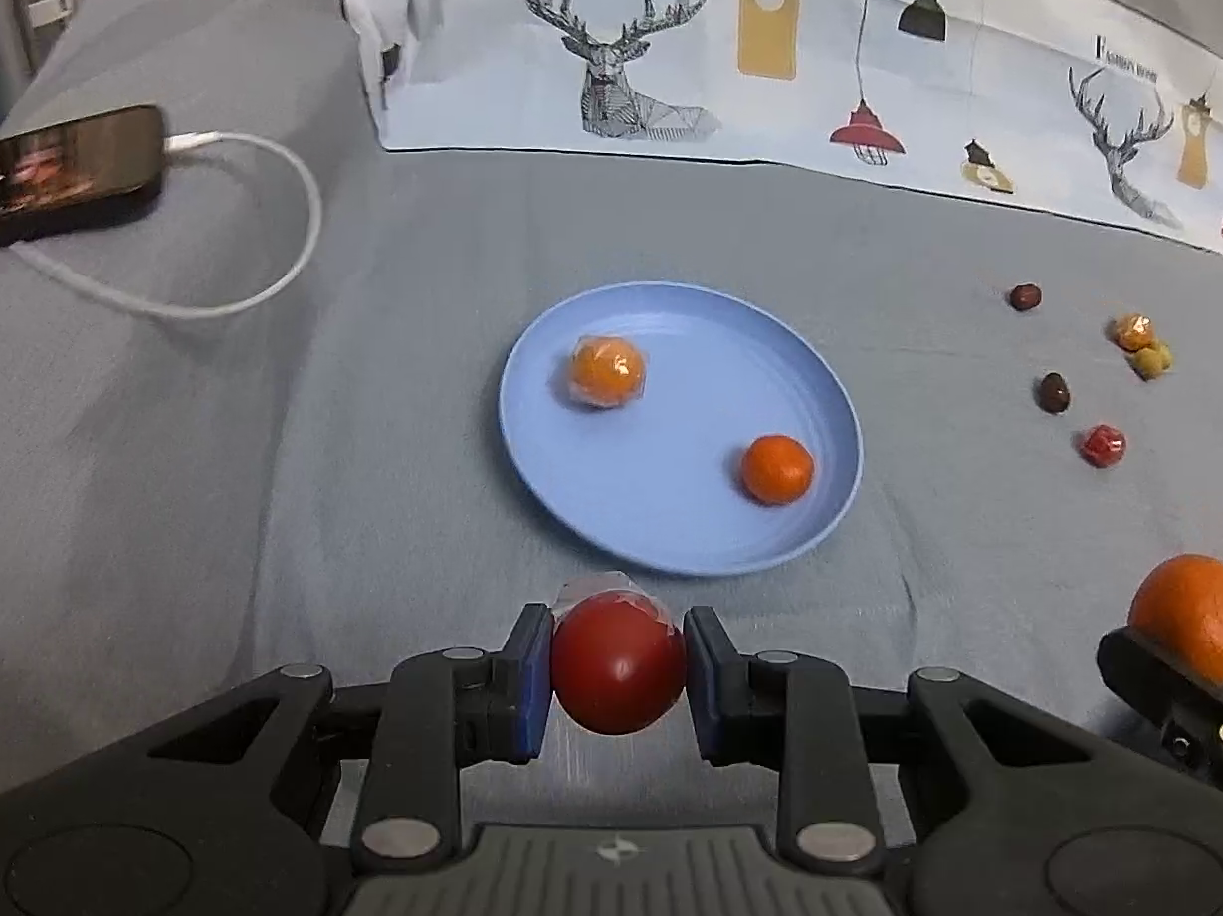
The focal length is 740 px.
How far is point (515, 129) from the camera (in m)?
0.592
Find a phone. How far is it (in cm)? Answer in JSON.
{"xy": [19, 179], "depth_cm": 22.3}
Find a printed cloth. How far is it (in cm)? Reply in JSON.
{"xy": [795, 40], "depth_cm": 63.8}
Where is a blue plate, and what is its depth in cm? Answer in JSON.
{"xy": [646, 517], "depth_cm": 37.9}
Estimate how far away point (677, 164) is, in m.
0.593
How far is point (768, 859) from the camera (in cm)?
5.8
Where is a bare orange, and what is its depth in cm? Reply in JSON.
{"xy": [777, 469], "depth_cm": 38.3}
